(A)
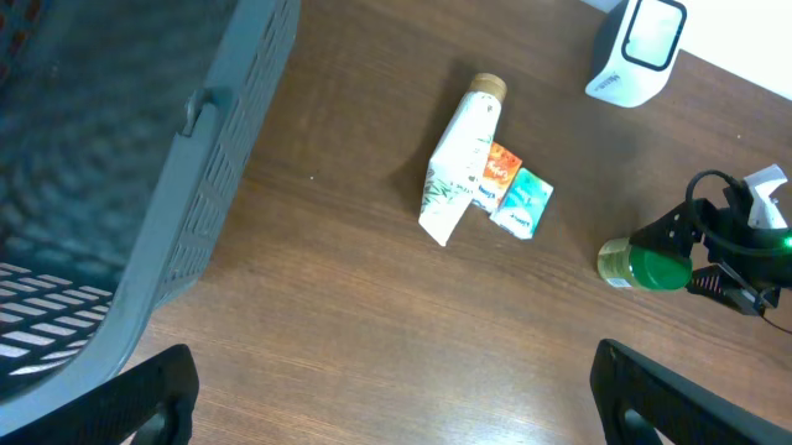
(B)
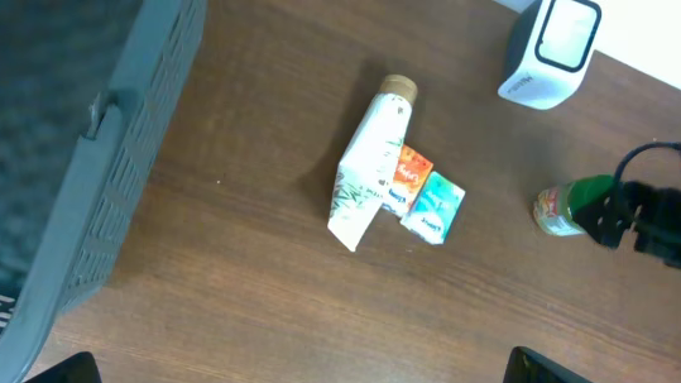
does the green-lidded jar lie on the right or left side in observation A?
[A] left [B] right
B

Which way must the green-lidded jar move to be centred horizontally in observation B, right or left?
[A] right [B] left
B

